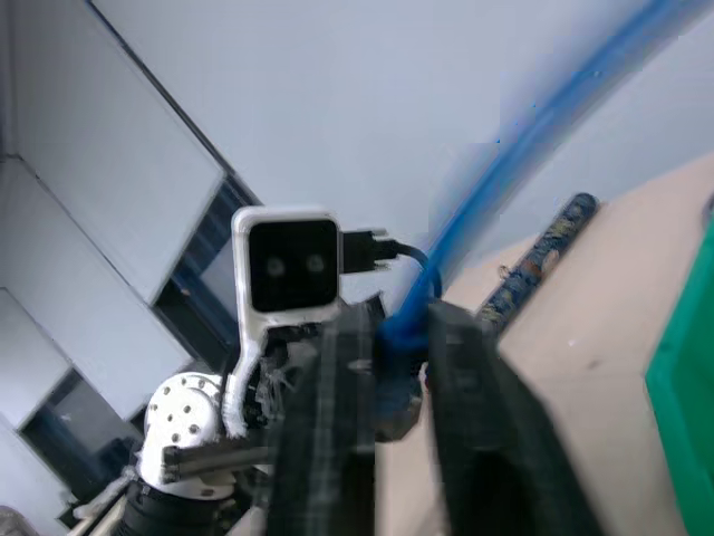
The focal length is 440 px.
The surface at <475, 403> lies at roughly 0.065 m from the camera.
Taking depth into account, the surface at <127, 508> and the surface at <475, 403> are 0.281 m apart.
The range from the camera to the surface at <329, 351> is 0.075 m.
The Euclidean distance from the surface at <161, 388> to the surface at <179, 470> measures 0.128 m.
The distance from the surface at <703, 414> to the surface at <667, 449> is 0.020 m.
